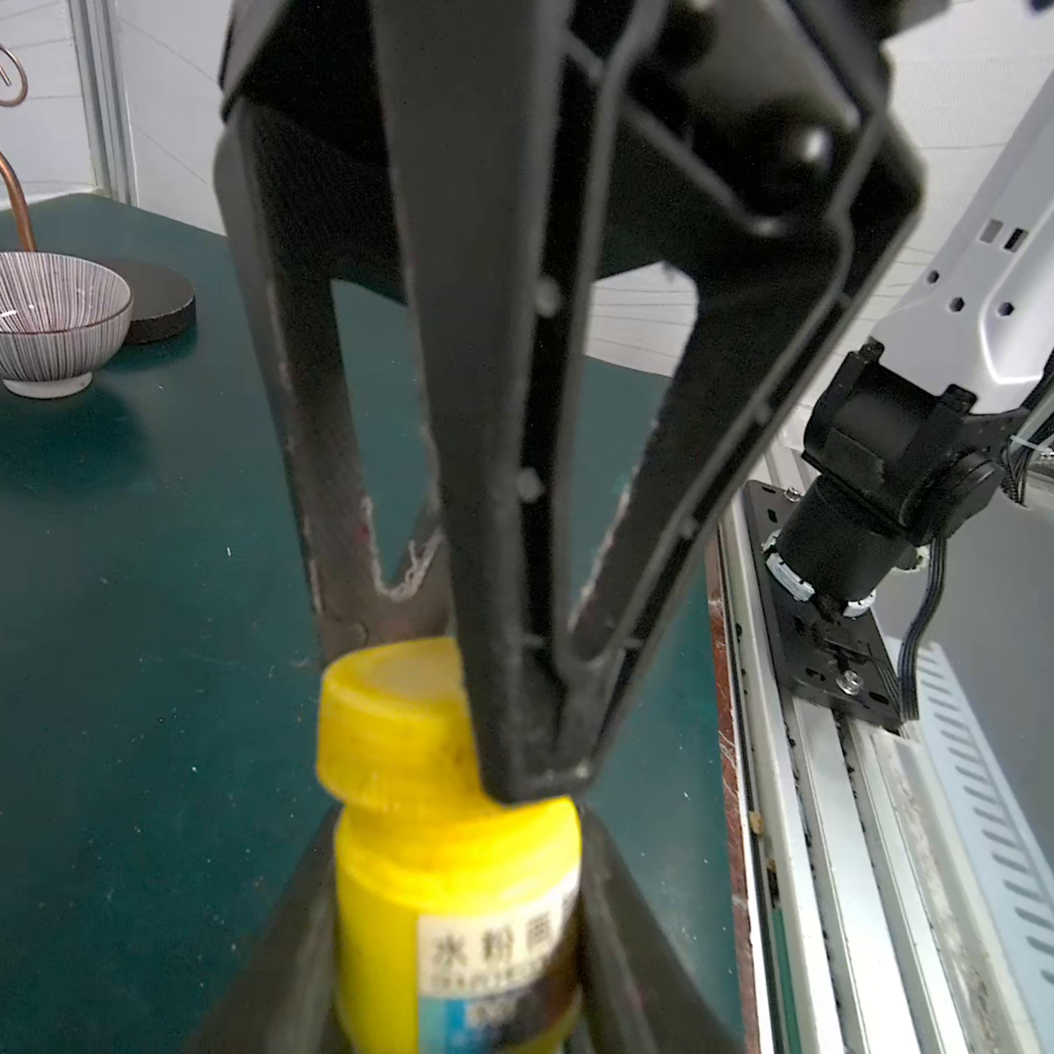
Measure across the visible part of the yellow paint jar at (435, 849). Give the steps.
True size: about 3.1 cm
Edges: (335, 857), (582, 839)
Apparent size = sqrt((582 - 335)^2 + (857 - 839)^2) = 248 px
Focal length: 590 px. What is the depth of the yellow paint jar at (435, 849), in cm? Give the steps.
Depth = focal length * true size / apparent size = 590 * 3.1 / 248 = 7.4 cm
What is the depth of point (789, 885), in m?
0.246
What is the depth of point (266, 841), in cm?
21.3
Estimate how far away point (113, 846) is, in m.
0.202
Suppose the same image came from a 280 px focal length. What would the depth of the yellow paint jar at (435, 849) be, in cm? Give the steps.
Depth = focal length * true size / apparent size = 280 * 3.1 / 248 = 3.5 cm
